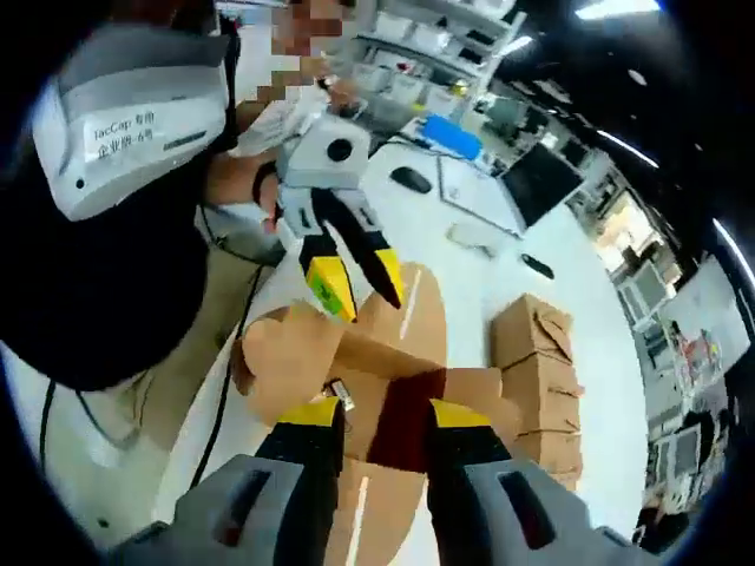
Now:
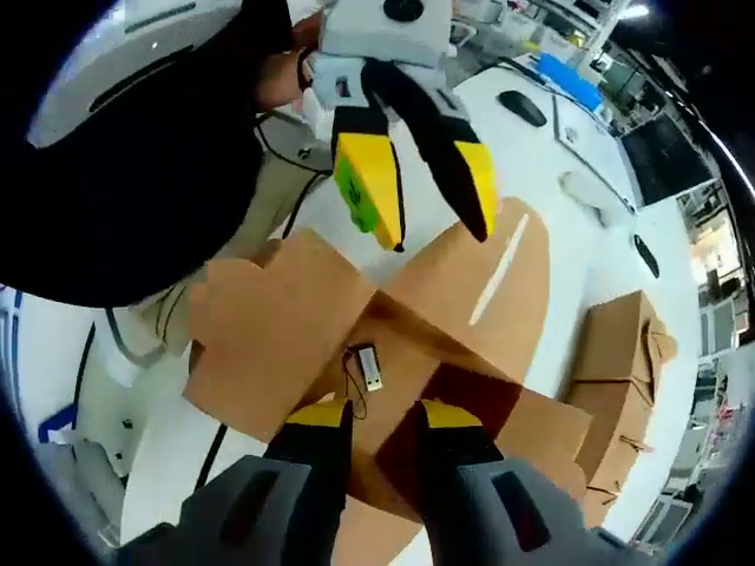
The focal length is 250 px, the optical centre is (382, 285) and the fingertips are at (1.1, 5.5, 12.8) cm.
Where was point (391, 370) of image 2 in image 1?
[357, 392]
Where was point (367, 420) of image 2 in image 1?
[353, 435]
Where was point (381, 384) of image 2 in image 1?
[353, 405]
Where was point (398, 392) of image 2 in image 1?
[367, 410]
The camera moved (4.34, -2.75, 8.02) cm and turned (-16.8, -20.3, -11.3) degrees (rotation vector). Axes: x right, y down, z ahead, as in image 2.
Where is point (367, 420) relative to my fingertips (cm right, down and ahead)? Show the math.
In image 1: (353, 435)
Lens distortion: noticeable, but triangulation still works here
Without the rotation = (353, 435) rotated by (16.8, 20.3, 11.3) degrees = (422, 349)
Shift in y = 349 - 420 = -71 px
Pixels from centre = 349 - 285 = 64 px
Depth = (focal length * move down - pixels from centre * move ahead) / shift = (250 * (-2.75) - 64 * 8.02) / (-71) = (-687.5 - 513.28) / (-71) = -1200.78 / (-71) = 16.9 cm
Right of the camera: about -1.2 cm
Down from the camera: about 10.2 cm
Offset = (right, down, depth) - fingertips = (-1.2, 10.2, 16.9) - (1.1, 5.5, 12.8) = (-2.3, 4.7, 4.1) cm
Is that point where the fingertips would close? no
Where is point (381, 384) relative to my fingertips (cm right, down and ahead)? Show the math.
In image 1: (353, 405)
Lens distortion: too large to triangulate
Estimated depth: about 17.9 cm
Right of the camera: about -0.1 cm
Down from the camera: about 7.6 cm
Offset = (right, down, depth) - fingertips = (-0.1, 7.6, 17.9) - (1.1, 5.5, 12.8) = (-1.2, 2.1, 5.1) cm
Is that point where the fingertips would close? no
